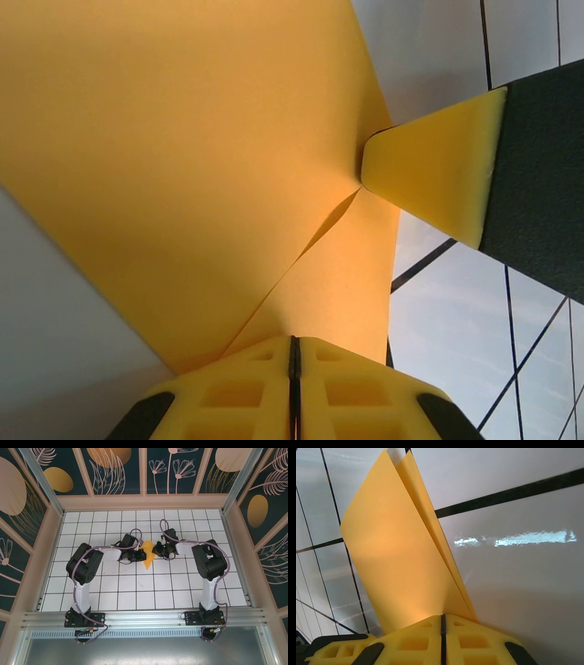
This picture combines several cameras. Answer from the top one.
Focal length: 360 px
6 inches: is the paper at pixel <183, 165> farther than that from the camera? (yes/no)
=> no
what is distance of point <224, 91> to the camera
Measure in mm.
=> about 81 millimetres
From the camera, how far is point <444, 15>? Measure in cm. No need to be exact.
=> about 14 centimetres
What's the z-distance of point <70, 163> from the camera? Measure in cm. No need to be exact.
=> about 6 centimetres
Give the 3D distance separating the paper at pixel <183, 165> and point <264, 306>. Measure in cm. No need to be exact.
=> about 4 centimetres
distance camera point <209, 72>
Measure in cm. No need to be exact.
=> about 8 centimetres
